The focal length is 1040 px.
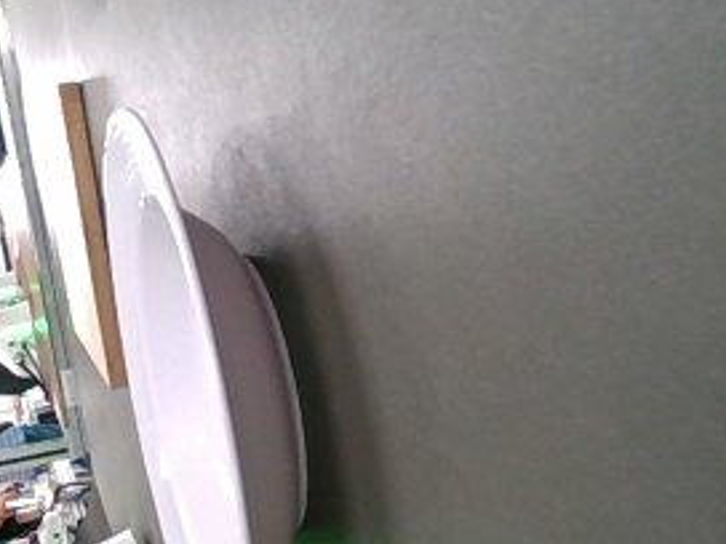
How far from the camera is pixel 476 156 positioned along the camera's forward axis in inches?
7.59

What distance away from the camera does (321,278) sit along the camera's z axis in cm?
28.9

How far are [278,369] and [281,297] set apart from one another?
2.6 centimetres

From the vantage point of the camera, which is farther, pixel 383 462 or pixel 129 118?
pixel 129 118

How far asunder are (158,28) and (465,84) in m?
0.284

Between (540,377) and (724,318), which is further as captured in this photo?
(540,377)

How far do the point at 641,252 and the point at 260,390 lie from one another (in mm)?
171

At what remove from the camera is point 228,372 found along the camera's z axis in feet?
0.942

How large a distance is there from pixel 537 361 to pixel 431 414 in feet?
0.180

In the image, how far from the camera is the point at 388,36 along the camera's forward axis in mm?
221

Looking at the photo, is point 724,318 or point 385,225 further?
point 385,225

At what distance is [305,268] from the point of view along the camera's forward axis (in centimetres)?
30.0

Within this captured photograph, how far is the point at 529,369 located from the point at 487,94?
0.161 feet

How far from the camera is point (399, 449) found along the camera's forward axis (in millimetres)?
253

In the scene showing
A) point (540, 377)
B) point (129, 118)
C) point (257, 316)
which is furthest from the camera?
point (129, 118)

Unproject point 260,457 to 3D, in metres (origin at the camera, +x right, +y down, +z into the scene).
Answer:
(-0.030, 0.055, 0.299)

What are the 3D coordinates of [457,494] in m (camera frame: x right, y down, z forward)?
(0.021, 0.049, 0.224)

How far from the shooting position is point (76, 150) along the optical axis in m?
0.775

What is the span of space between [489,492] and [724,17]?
0.367 feet

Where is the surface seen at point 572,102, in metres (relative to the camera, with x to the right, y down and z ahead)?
(0.032, -0.025, 0.161)

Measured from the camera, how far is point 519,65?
0.571ft

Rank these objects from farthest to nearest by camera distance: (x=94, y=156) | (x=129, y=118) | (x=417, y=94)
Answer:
(x=94, y=156) → (x=129, y=118) → (x=417, y=94)

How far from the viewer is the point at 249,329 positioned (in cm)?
30.7
